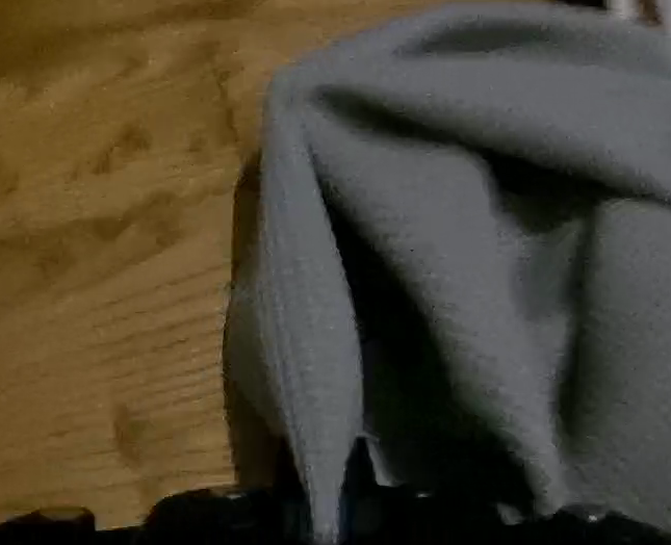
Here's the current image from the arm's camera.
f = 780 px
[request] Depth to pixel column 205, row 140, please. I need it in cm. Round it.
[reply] 22
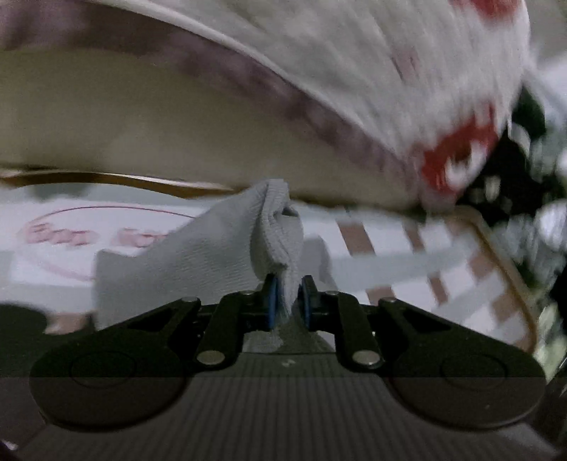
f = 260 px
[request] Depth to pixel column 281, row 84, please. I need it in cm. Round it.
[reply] 25
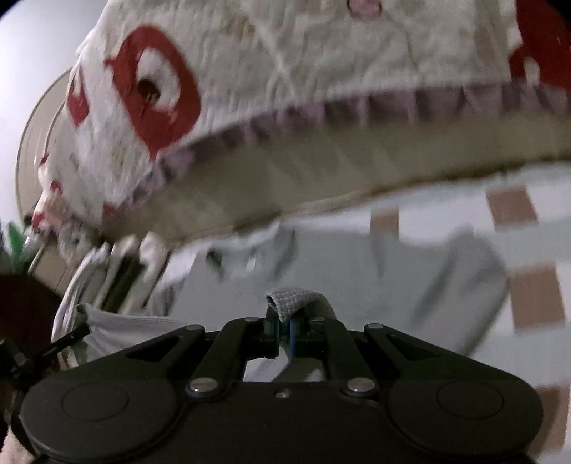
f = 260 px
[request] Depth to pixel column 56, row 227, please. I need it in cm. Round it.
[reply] 85
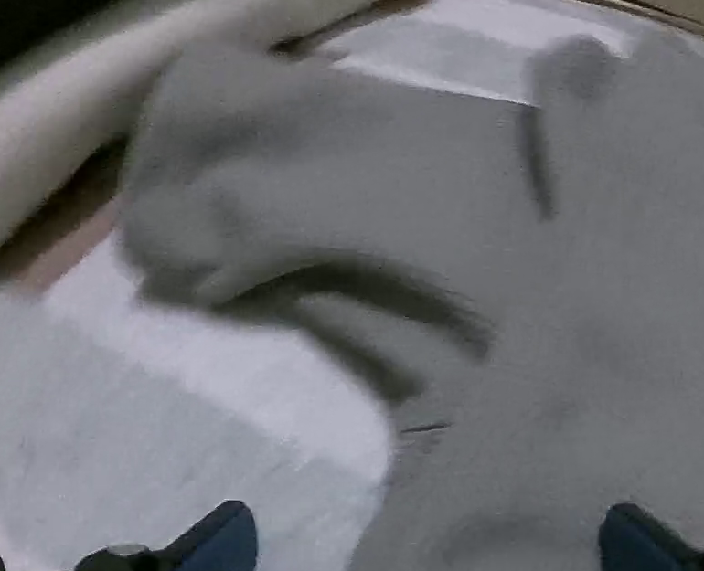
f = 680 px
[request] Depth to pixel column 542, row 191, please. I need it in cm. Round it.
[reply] 22
